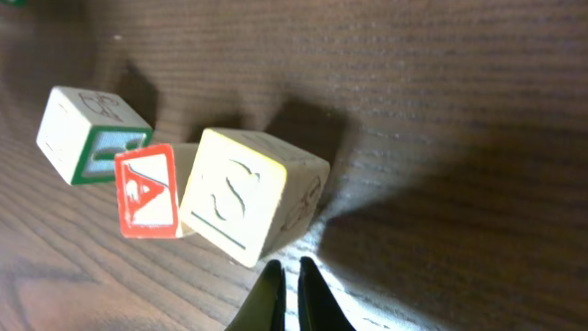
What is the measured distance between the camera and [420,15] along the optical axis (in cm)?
9.2

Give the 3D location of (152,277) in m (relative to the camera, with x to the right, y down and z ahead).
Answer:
(-0.066, 0.053, 0.148)

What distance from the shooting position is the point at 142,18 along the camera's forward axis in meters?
0.14

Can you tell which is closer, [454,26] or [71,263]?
[454,26]

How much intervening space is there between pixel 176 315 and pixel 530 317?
130mm

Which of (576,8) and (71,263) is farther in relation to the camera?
(71,263)

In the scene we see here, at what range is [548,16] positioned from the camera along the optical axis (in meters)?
0.08

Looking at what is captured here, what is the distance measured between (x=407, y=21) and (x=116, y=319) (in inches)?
7.36

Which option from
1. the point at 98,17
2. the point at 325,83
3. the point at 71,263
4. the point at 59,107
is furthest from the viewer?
the point at 71,263

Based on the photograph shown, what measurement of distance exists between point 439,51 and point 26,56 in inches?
9.20

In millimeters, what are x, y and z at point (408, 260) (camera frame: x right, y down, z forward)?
(34, 28, 96)

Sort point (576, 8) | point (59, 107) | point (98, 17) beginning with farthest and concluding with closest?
point (98, 17) → point (59, 107) → point (576, 8)

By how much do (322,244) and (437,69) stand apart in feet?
0.21

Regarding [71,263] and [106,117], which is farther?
[71,263]

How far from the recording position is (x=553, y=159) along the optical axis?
8.0 cm

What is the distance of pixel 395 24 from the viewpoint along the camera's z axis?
9.6 cm

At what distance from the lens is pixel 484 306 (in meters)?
0.09

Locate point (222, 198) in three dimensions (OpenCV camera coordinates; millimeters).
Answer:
(-19, 9, 84)

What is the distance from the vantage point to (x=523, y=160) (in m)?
0.08

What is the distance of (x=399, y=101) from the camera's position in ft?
0.31

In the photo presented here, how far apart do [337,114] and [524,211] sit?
5.7 centimetres

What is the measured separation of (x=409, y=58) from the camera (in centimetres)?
9.4

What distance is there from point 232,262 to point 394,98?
0.09m
